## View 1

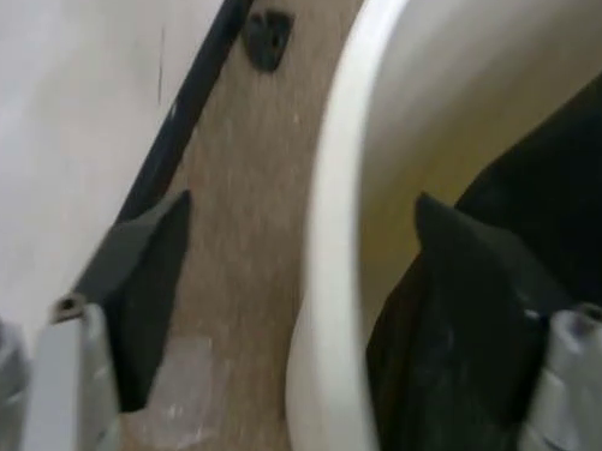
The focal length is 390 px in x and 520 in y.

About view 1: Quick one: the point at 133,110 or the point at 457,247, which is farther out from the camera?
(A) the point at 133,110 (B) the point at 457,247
(A) the point at 133,110
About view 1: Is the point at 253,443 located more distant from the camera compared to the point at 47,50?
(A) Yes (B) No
(A) Yes
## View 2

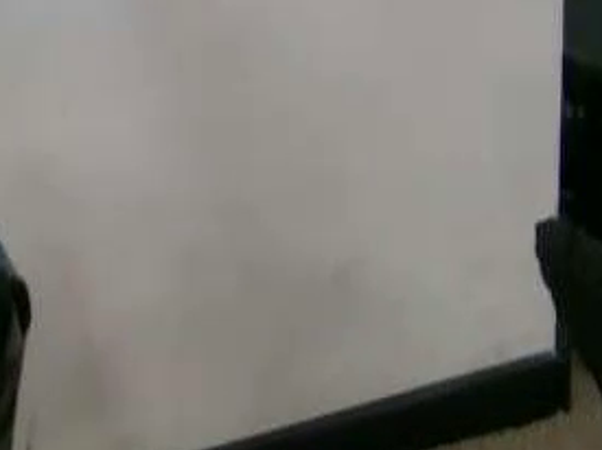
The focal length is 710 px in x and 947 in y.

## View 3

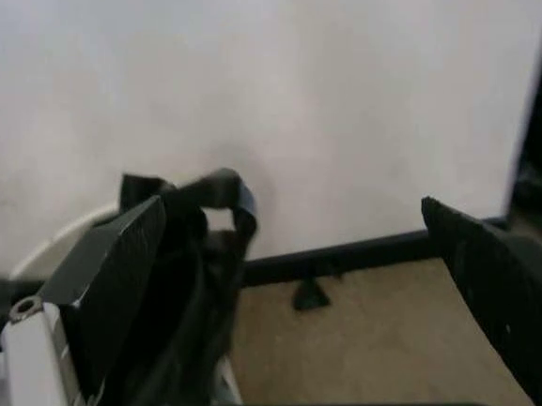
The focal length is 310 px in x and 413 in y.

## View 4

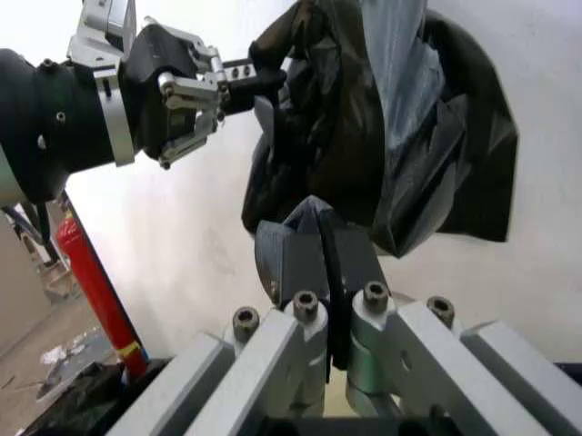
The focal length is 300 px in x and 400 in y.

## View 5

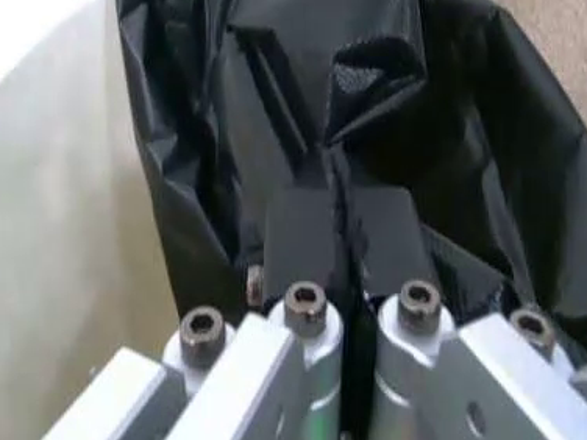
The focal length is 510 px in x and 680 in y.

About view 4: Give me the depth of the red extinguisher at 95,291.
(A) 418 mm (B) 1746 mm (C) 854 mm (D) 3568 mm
(C) 854 mm
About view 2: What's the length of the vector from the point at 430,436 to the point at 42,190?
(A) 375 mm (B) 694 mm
(A) 375 mm
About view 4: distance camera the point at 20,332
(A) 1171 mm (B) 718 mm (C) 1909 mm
(C) 1909 mm
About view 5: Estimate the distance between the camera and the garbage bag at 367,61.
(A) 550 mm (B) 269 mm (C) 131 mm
(C) 131 mm
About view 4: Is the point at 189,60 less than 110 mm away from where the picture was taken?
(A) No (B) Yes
(A) No
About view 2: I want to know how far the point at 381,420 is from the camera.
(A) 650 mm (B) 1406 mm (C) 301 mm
(A) 650 mm
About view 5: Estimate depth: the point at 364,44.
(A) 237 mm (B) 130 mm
(B) 130 mm
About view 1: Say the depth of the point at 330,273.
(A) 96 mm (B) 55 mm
(A) 96 mm
